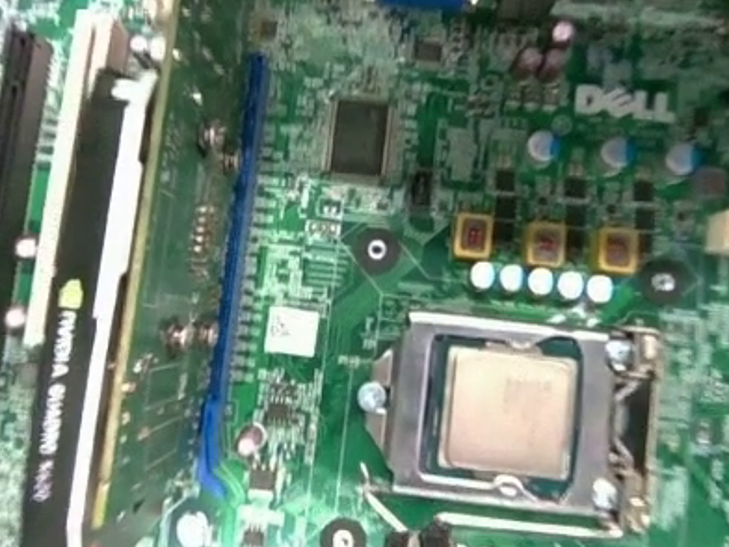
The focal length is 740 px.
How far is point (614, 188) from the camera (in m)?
0.194
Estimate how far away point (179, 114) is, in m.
0.134
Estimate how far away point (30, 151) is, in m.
0.193
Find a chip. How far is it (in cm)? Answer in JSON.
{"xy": [361, 129], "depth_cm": 19.6}
